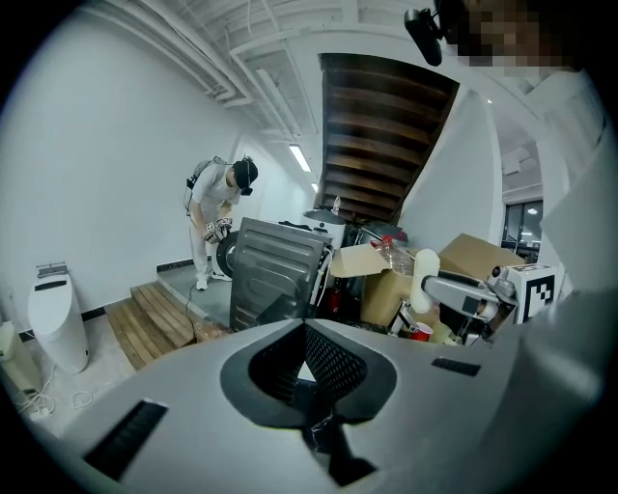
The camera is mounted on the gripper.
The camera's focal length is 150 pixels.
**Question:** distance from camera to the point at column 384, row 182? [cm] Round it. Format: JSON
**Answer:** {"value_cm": 189}

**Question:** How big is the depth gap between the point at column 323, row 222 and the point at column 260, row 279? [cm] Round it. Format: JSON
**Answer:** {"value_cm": 73}

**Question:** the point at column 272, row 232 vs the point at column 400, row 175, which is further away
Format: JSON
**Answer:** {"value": "point at column 400, row 175"}

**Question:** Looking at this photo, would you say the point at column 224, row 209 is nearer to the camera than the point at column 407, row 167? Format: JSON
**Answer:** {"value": true}

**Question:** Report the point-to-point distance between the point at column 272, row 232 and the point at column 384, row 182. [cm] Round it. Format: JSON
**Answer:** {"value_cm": 194}

